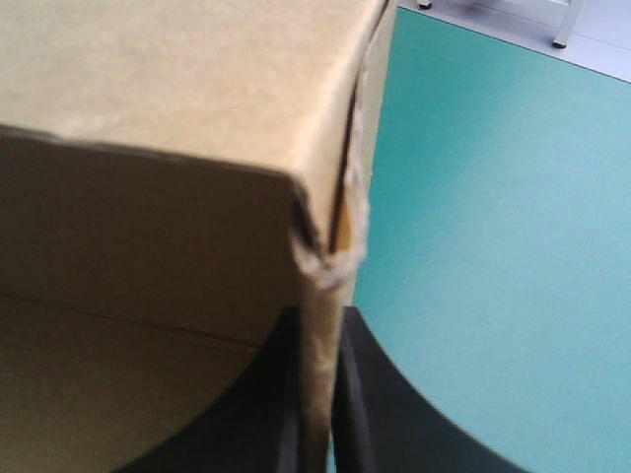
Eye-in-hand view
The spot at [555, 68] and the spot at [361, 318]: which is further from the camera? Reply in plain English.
Of the spot at [555, 68] and the spot at [361, 318], the camera is farther from the spot at [555, 68].
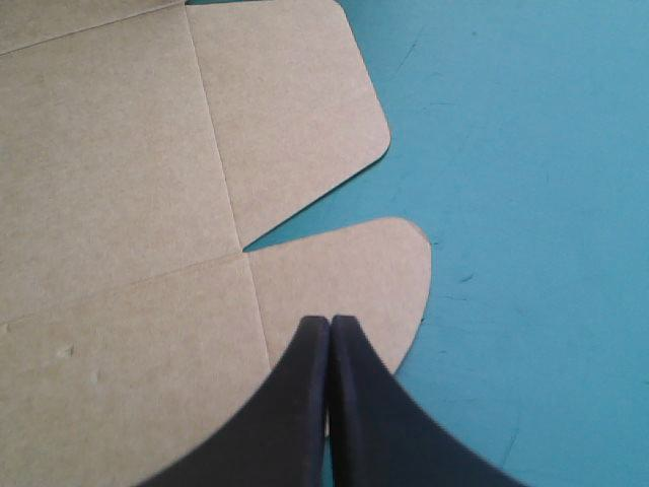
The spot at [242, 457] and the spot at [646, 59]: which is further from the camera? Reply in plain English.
Of the spot at [242, 457] and the spot at [646, 59], the camera is farther from the spot at [646, 59].
